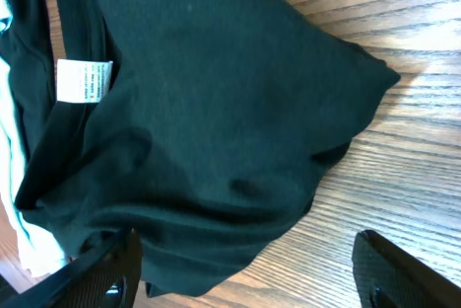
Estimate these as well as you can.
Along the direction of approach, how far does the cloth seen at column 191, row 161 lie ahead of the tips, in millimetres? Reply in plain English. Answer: Projected onto the approach axis, the distance from the fingertips to the cloth seen at column 191, row 161 comes to 60 mm.
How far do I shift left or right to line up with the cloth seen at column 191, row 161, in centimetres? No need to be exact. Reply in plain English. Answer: Lining my fingers up with the cloth seen at column 191, row 161 takes a sideways move of 3 cm left.
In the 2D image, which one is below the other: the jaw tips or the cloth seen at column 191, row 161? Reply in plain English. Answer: The jaw tips appear below the cloth seen at column 191, row 161 in the 2D image.
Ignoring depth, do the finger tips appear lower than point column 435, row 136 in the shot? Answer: Yes.
